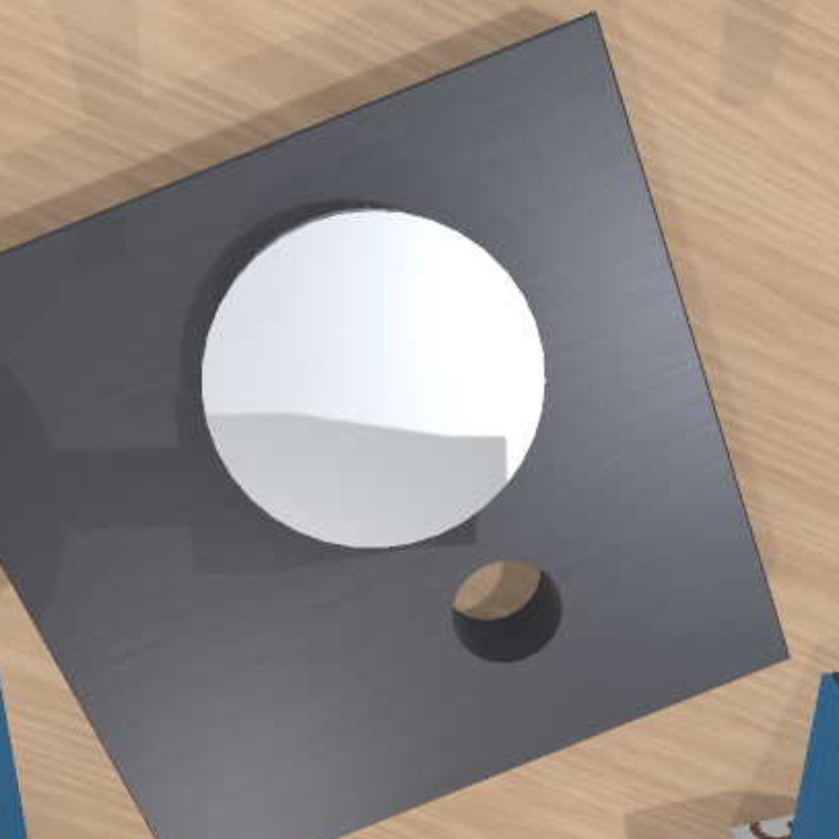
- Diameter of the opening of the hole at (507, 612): 18 millimetres
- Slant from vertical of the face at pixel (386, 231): 90 degrees
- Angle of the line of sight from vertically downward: 15 degrees
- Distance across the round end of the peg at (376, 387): 48 millimetres
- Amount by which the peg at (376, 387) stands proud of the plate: 9 millimetres
